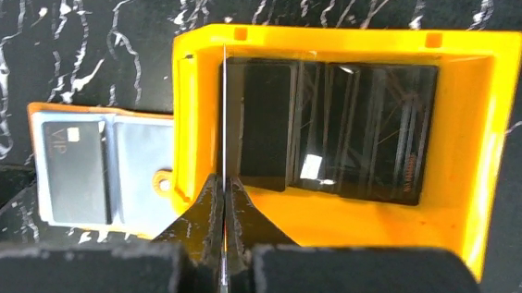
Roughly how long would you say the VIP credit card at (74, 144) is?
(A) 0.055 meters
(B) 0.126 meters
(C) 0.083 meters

C

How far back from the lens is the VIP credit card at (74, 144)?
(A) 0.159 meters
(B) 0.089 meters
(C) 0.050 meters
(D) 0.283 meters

D

